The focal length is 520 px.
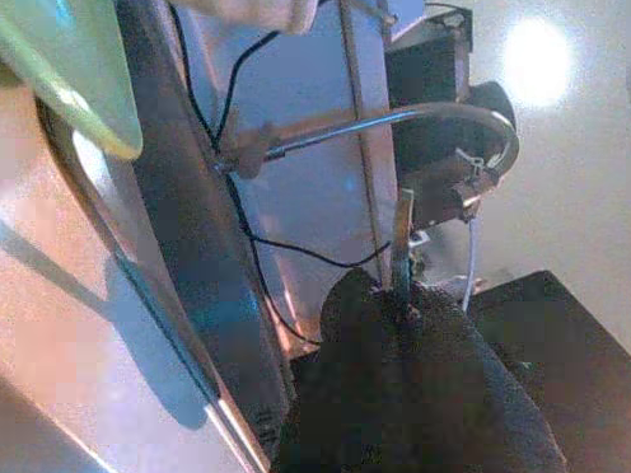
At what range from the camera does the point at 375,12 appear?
22.25 inches

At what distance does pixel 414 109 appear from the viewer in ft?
1.963

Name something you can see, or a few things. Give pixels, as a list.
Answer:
- thin handle [400, 243]

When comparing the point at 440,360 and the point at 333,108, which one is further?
the point at 333,108

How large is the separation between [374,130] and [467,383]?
613 millimetres

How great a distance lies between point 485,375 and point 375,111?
58.5cm

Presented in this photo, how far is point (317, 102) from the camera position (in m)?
0.622

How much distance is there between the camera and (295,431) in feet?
0.216

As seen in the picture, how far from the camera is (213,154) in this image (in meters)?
0.566

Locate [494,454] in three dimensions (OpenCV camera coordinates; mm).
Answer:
(21, 26, 58)

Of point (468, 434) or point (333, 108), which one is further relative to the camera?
point (333, 108)

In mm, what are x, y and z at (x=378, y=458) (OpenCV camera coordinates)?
(7, 26, 59)

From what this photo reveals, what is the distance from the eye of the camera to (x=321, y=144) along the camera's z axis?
0.666 m

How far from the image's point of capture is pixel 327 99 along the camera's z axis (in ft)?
2.040

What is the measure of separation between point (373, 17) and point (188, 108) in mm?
226

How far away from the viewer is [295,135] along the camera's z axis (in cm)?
63.5

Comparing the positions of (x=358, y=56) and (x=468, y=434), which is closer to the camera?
(x=468, y=434)

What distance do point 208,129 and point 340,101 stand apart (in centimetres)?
15.9
